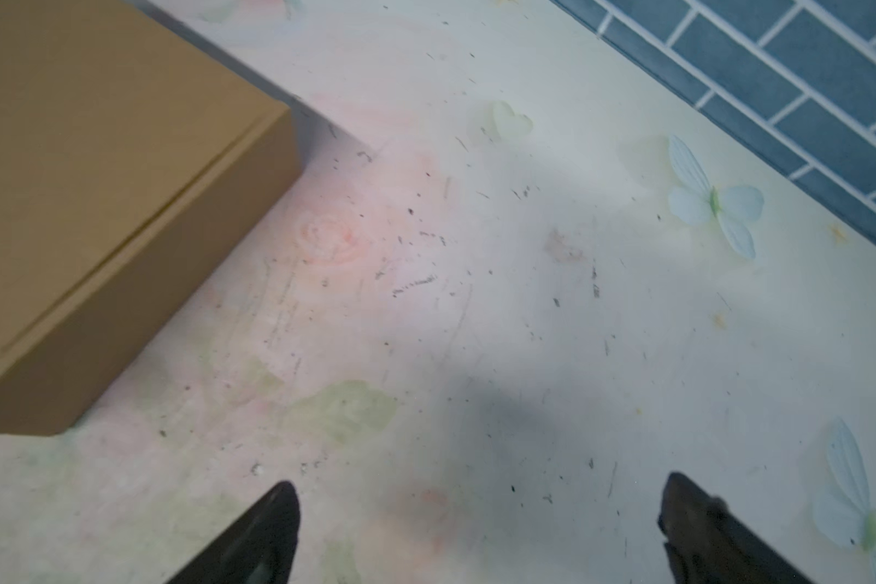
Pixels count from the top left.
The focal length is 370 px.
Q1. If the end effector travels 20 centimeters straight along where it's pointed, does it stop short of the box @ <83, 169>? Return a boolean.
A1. false

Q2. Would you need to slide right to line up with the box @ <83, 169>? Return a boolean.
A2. false

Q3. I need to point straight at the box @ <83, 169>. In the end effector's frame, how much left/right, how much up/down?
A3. 15.0 centimeters to the left, 6.1 centimeters up

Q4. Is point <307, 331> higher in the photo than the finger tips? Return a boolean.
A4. true

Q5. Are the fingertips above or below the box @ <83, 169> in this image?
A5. below

